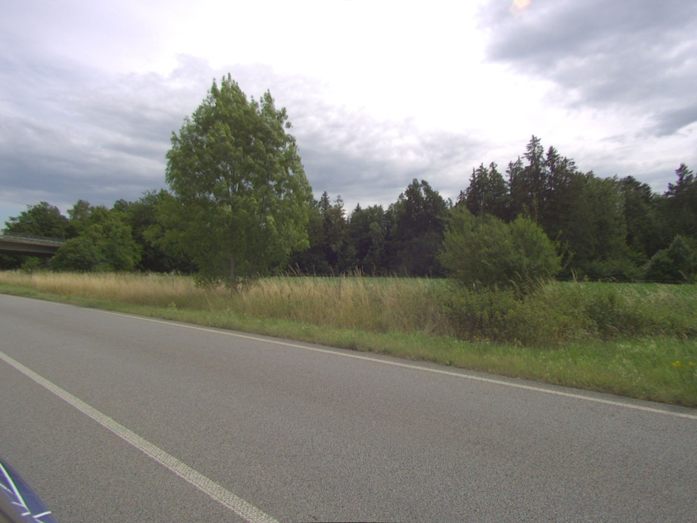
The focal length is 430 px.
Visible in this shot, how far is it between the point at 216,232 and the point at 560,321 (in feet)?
42.2

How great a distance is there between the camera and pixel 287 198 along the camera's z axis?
71.7ft

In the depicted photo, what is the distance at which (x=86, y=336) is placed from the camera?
9.64 meters

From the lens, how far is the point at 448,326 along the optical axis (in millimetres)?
9682

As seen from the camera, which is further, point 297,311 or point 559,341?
point 297,311

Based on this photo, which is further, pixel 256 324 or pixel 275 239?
pixel 275 239

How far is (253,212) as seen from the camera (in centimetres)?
1762

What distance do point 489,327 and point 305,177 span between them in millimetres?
12385

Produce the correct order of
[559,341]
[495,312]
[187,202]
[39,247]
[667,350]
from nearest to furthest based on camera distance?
[667,350], [559,341], [495,312], [187,202], [39,247]

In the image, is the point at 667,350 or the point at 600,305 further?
the point at 600,305

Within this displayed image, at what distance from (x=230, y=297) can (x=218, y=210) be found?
3.78 m

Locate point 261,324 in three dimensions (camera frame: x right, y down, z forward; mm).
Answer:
(-2339, 1621, 11663)

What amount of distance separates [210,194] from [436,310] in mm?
12522

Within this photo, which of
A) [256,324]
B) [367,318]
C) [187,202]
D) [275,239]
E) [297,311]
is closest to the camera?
[367,318]

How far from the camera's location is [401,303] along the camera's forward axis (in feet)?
39.4

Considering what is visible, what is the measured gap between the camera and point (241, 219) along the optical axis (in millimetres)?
18850

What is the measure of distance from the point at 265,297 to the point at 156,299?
623 centimetres

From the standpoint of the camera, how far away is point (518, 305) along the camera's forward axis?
343 inches

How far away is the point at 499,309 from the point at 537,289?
5.58ft

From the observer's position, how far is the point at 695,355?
6.80 meters

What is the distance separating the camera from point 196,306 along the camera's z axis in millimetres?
16344

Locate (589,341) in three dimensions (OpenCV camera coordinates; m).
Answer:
(4.57, 1.46, 8.21)

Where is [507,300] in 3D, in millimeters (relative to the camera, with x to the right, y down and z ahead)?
(3445, 816, 9420)
